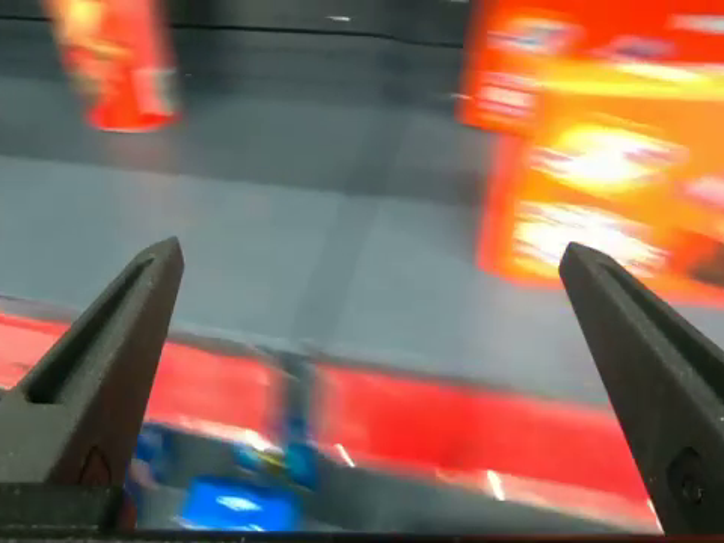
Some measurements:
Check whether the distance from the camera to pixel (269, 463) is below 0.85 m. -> Yep
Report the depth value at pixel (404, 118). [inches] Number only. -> 15.8
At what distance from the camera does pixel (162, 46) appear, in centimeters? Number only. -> 36.7
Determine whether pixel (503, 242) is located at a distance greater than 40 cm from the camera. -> Nope
